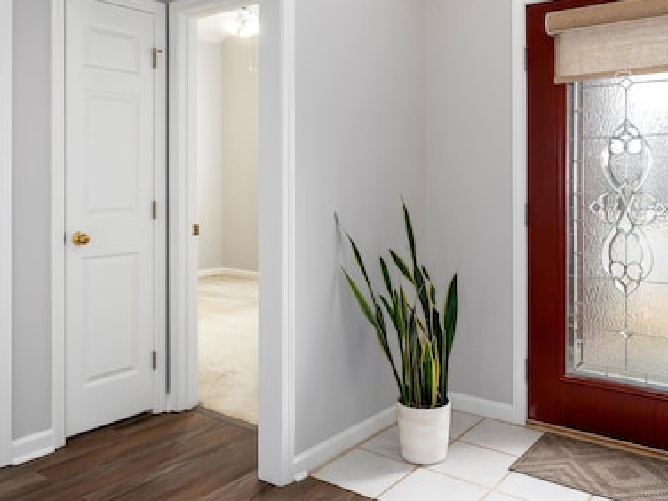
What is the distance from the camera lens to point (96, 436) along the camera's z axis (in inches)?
123

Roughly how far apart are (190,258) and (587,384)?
204 cm

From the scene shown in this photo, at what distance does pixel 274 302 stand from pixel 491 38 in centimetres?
165

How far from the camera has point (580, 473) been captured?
8.39 ft

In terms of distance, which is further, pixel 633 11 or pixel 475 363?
pixel 475 363

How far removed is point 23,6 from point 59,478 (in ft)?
6.37

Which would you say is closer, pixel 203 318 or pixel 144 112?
pixel 144 112

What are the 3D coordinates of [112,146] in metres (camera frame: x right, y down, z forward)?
(-1.06, -0.50, 3.14)

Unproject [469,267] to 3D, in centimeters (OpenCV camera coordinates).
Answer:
(68, 8, 320)

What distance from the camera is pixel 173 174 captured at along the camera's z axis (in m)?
3.38

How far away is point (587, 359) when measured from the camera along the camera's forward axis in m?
2.89

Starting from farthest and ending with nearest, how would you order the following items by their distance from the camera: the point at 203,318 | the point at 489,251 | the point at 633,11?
the point at 203,318, the point at 489,251, the point at 633,11

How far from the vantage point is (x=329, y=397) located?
2.77 meters

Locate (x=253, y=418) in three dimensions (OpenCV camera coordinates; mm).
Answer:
(-398, 832, 3316)

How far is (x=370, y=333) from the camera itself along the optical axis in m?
3.00

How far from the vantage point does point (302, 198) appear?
8.45ft

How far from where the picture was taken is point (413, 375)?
2680mm

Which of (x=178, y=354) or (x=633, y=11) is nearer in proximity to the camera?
(x=633, y=11)

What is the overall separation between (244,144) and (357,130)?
5647 millimetres

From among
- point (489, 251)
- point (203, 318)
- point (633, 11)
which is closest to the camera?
point (633, 11)

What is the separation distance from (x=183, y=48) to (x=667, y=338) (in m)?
2.67

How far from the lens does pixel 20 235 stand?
9.24 feet

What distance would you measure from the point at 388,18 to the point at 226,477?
6.93ft
